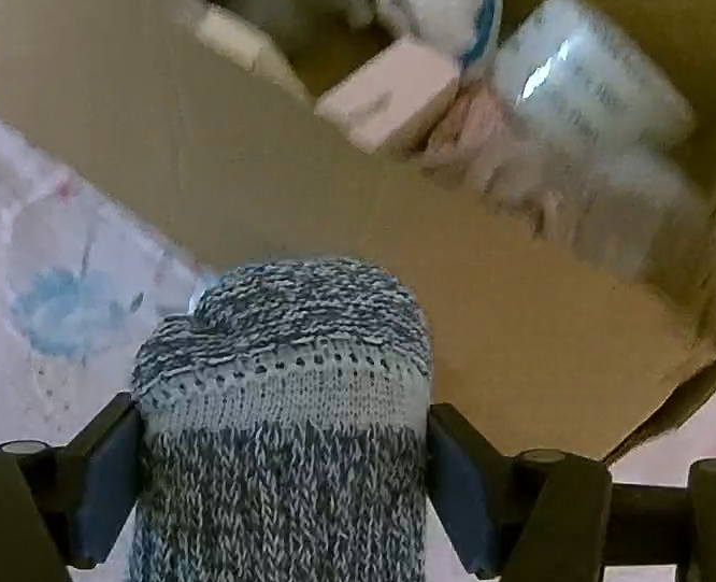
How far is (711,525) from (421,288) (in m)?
0.149

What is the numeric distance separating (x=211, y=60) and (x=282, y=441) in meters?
0.114

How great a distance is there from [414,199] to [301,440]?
0.281 feet

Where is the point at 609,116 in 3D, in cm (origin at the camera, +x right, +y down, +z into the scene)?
(9.5, -6.4, 28.7)

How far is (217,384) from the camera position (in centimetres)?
13.2

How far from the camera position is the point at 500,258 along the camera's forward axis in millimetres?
196

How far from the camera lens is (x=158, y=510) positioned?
12.6 cm

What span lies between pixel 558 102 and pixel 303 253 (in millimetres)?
122

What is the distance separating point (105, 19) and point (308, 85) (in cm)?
14.1

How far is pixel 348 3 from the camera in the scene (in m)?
0.316

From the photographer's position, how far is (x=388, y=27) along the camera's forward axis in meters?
0.334

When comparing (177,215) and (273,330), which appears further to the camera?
(177,215)

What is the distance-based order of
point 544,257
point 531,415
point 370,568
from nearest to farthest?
point 370,568 < point 544,257 < point 531,415

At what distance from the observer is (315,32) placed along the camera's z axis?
0.335 metres

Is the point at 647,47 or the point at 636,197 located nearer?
the point at 636,197

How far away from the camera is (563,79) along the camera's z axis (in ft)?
0.951

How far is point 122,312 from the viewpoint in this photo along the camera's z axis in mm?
272

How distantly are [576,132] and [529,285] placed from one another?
119mm

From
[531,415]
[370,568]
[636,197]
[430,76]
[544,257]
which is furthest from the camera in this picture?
[430,76]

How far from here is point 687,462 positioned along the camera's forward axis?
0.283m

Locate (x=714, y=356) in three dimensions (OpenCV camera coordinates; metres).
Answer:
(0.088, 0.017, 0.183)

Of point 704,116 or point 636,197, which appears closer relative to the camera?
point 636,197

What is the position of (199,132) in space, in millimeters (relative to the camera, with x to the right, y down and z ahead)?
(-46, -46, 228)
